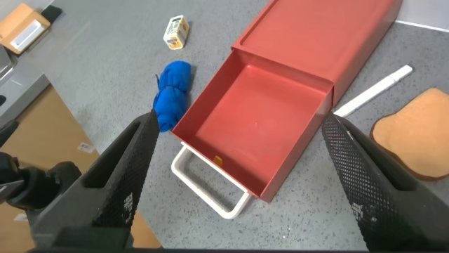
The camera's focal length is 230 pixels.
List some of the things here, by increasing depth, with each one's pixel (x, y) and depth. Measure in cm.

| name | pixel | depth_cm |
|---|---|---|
| white marker | [389, 81] | 34.5 |
| red drawer box | [254, 120] | 41.5 |
| blue cloth bundle | [170, 104] | 44.0 |
| small white yellow box | [177, 29] | 56.4 |
| cardboard box | [24, 25] | 99.4 |
| cardboard box | [47, 134] | 99.8 |

